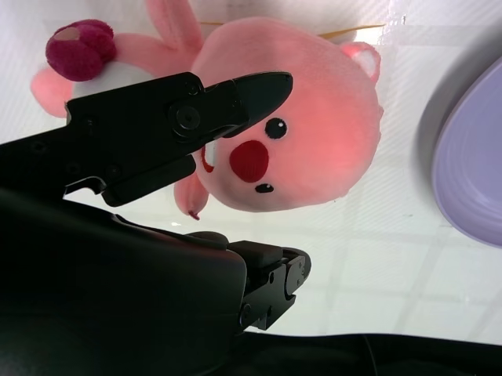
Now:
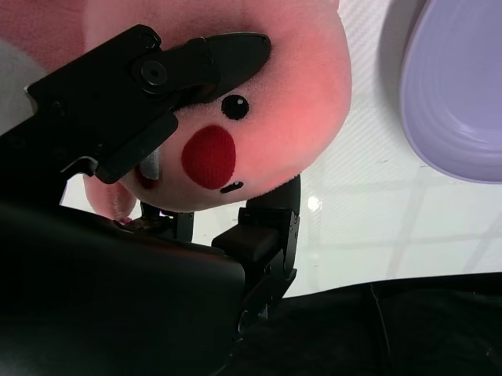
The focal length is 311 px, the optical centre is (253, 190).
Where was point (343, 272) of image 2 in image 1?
[353, 318]
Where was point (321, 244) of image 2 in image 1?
[339, 284]
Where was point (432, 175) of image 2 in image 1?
[449, 235]
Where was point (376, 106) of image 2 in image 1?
[411, 168]
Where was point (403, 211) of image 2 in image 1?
[419, 264]
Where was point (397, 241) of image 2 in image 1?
[409, 294]
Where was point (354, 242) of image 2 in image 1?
[370, 288]
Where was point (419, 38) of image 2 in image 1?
[452, 121]
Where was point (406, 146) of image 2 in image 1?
[430, 205]
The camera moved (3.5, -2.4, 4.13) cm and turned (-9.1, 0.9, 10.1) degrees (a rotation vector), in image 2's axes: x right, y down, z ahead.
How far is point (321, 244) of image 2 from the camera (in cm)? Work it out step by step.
In image 1: (339, 284)
Lens distortion: small
With the camera's turn undone = (339, 284) rotated by (9.1, -0.9, -10.1) degrees = (342, 217)
Disparity in y = 217 − 244 = -27 px
Pixels from centre = 217 − 190 = 27 px
Depth = (focal length × move down − pixels from centre × move ahead) / disparity = (311 × (-2.4) − 27 × 4.13) / (-27) = (-746.4 − 111.51) / (-27) = -857.91 / (-27) = 31.8 cm
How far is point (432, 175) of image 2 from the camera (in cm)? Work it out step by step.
In image 1: (449, 235)
Lens distortion: small
With the camera's turn undone = (449, 235) rotated by (9.1, -0.9, -10.1) degrees = (442, 151)
Disparity in y = 151 − 175 = -24 px
Pixels from centre = 151 − 190 = -39 px
Depth = (focal length × move down − pixels from centre × move ahead) / disparity = (311 × (-2.4) − (-39) × 4.13) / (-24) = (-746.4 − (-161.07)) / (-24) = -585.33 / (-24) = 24.4 cm
